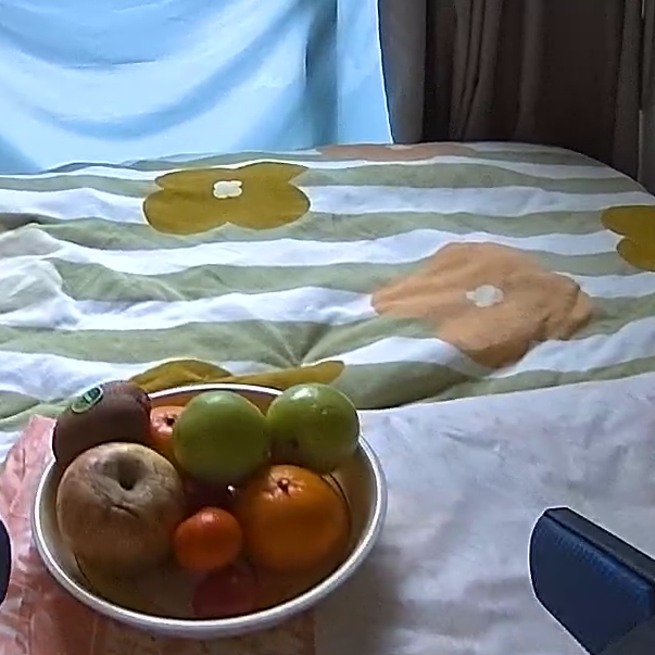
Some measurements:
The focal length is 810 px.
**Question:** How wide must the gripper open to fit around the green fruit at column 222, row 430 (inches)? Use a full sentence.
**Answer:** The real-world width of the green fruit at column 222, row 430 is close to 2.1 inches.

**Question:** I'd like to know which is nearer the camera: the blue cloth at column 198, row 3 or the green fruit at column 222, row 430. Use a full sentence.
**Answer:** Checking the blue cloth at column 198, row 3 against the green fruit at column 222, row 430, the one with less depth is the green fruit.

